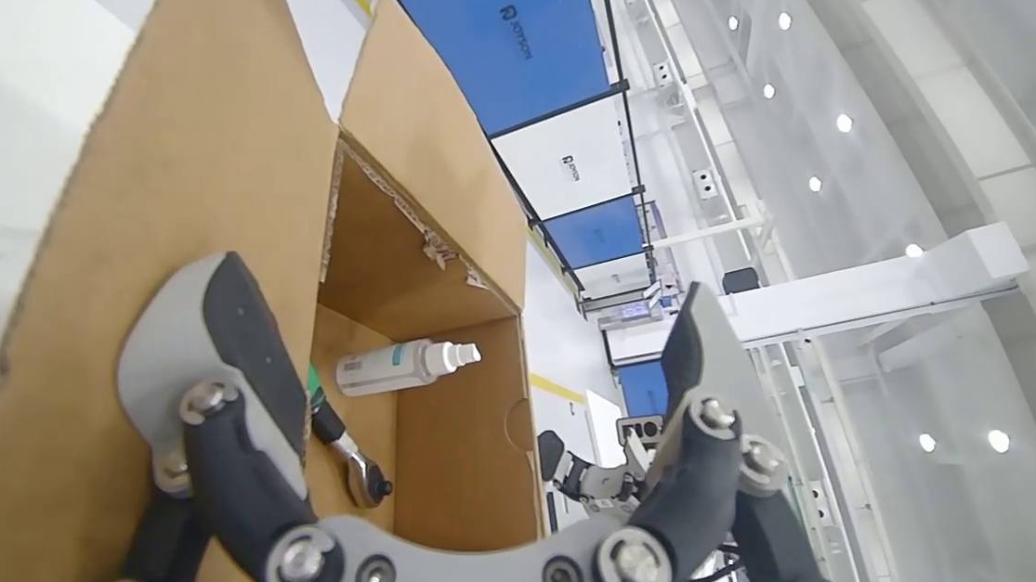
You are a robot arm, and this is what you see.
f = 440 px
Question: Any idea how wide the bottle is? Give it in m. Number only.
Answer: 0.040

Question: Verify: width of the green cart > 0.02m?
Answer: green cart not found

